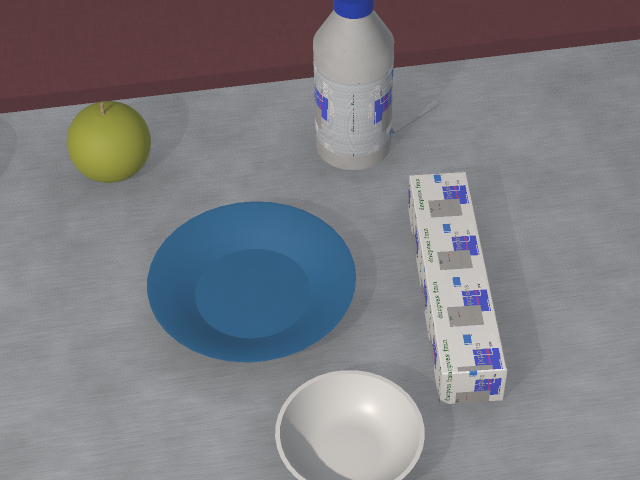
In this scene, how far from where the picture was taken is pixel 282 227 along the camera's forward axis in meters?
0.938

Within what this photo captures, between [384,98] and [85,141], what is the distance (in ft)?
0.750

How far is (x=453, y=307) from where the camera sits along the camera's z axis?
0.855m

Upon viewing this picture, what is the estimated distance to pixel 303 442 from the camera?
0.820 m

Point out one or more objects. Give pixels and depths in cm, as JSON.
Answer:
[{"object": "bottle", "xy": [353, 86], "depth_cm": 92.9}, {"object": "plate", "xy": [251, 281], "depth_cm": 91.6}]

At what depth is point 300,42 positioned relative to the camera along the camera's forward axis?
2.398m

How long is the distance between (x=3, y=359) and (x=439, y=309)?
30.5cm

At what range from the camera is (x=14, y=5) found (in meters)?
2.490

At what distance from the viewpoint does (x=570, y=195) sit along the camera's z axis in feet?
3.191

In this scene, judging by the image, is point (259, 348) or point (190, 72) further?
point (190, 72)

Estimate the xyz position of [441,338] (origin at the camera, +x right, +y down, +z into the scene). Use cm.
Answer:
(8.1, 6.6, 83.8)

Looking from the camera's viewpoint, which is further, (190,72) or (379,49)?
(190,72)

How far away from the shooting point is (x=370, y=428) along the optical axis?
83.0cm

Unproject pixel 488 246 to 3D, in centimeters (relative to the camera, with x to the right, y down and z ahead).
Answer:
(12.6, 0.5, 93.9)

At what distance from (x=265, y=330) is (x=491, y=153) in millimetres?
250

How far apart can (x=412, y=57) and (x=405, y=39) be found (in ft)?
0.177

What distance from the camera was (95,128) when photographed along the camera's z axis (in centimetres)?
94.9

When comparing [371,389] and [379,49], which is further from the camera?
[379,49]
